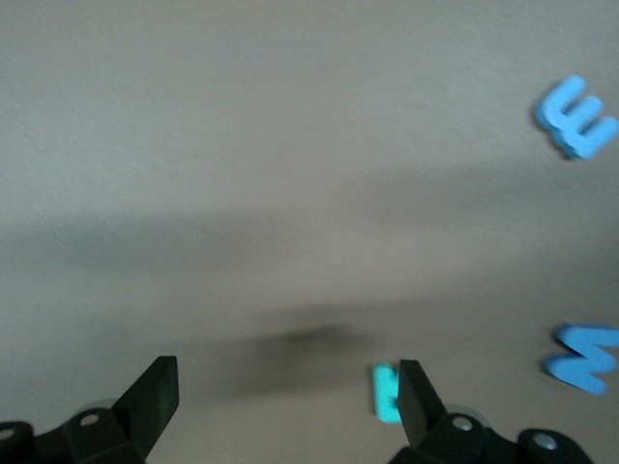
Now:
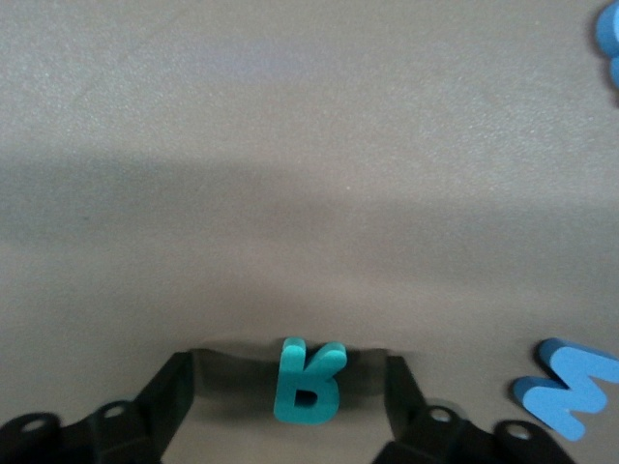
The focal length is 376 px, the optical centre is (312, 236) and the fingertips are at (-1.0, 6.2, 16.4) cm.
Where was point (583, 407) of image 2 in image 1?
[600, 369]
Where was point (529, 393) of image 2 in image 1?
[556, 366]
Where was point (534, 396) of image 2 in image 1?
[560, 367]
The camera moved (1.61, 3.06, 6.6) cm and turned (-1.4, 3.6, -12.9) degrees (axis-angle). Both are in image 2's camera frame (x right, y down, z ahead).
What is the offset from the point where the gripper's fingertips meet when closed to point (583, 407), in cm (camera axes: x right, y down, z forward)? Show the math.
Match in image 1: (600, 369)
Lens distortion: small
Without the rotation = (600, 369) rotated by (1.4, -3.6, 12.9) degrees = (528, 409)
Shift in x = 528 - 583 = -55 px
Pixels from centre = 528 - 312 = 216 px
Depth = (focal length × move right - pixels from centre × move ahead) / shift = (376 × 1.61 - 216 × 6.6) / (-55) = (605.36 - 1425.6) / (-55) = -820.24 / (-55) = 14.9 cm
Right of the camera = (x - centre x) × depth / focal length = (583 - 312) × 14.9 / 376 = 10.7 cm
Down from the camera = (y - centre y) × depth / focal length = (407 - 236) × 14.9 / 376 = 6.8 cm
Offset = (right, down, depth) - fingertips = (10.7, 6.8, 14.9) - (-1.0, 6.2, 16.4) = (11.7, 0.6, -1.5) cm
If I closed now, would that point be between the fingertips? no
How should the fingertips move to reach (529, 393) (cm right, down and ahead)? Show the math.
Match in image 1: (556, 366)
Lens distortion: small
Without the rotation = (556, 366) rotated by (1.4, -3.6, 12.9) degrees = (490, 398)
Shift in x = 490 - 529 = -39 px
Pixels from centre = 490 - 312 = 178 px
Depth = (focal length × move right - pixels from centre × move ahead) / shift = (376 × 1.61 - 178 × 6.6) / (-39) = (605.36 - 1174.8) / (-39) = -569.44 / (-39) = 14.6 cm
Right of the camera ≈ 8.6 cm
Down from the camera ≈ 6.2 cm
Offset = (right, down, depth) - fingertips = (8.6, 6.2, 14.6) - (-1.0, 6.2, 16.4) = (9.6, 0.0, -1.8) cm
If I closed now, would that point be between the fingertips? no
